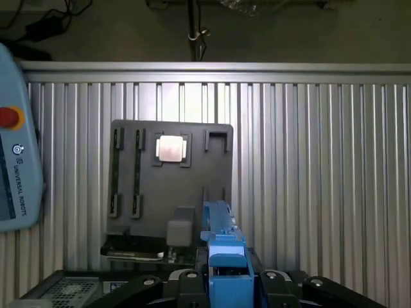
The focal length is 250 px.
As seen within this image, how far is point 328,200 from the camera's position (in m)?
0.436

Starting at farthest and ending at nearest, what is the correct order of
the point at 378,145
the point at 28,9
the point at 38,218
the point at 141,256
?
1. the point at 28,9
2. the point at 378,145
3. the point at 38,218
4. the point at 141,256

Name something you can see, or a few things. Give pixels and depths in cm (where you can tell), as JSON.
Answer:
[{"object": "disk", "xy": [222, 241]}, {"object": "small square silver chip", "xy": [171, 149], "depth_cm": 41.2}, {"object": "grey fixture", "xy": [148, 186], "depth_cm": 42.0}, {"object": "teach pendant", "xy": [16, 142], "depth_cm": 38.7}]

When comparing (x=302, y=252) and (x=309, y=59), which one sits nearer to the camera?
(x=302, y=252)

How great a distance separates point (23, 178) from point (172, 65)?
30.1 centimetres

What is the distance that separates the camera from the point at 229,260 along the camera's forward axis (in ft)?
0.340

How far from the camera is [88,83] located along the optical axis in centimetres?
43.0

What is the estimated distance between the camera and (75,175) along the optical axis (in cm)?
42.5

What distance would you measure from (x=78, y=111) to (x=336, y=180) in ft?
1.518

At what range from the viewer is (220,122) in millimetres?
435

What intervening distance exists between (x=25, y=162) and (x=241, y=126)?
351 millimetres

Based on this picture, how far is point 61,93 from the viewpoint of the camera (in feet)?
1.405

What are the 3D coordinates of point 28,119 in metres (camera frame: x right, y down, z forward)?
(-0.273, -0.059, 0.389)

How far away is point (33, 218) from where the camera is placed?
393 mm

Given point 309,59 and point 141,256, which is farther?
point 309,59

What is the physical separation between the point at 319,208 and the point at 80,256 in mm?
417

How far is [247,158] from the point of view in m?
0.435

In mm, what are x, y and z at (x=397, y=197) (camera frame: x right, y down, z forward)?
(341, 72, 442)
